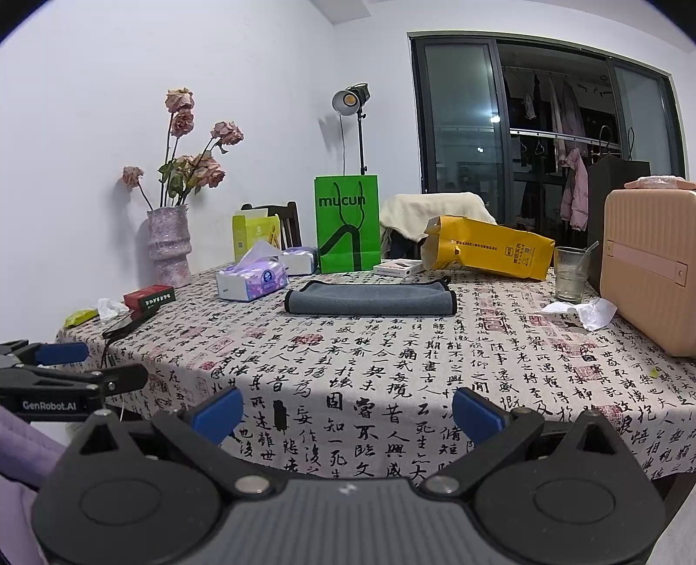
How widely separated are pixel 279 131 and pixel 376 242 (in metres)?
1.042

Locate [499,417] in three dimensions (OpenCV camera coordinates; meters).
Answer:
(0.047, 0.034, 0.091)

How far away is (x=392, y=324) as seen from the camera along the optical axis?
491 millimetres

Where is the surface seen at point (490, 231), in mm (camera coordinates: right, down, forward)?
(322, -186, 681)

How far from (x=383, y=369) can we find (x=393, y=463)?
0.107 m

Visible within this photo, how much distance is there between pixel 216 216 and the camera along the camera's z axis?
112.5 centimetres

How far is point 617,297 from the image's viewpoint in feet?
1.428

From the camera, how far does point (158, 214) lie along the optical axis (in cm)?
75.2

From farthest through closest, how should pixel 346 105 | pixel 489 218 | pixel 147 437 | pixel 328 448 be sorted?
1. pixel 346 105
2. pixel 489 218
3. pixel 328 448
4. pixel 147 437

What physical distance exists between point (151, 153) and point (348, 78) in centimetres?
180.2

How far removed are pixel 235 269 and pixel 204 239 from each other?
0.538 meters

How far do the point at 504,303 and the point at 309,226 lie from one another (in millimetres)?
1470

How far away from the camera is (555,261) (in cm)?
55.8

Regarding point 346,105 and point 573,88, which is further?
point 573,88

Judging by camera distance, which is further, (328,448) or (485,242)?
(485,242)

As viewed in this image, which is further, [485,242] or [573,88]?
[573,88]

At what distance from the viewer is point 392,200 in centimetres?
168.0

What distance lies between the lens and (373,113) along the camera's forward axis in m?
1.971

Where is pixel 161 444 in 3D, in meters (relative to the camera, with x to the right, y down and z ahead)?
(-0.051, 0.036, 0.071)

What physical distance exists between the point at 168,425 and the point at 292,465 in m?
0.322

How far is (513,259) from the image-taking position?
27.58 inches

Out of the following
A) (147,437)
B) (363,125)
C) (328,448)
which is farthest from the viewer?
(363,125)

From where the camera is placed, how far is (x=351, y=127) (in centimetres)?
194.3
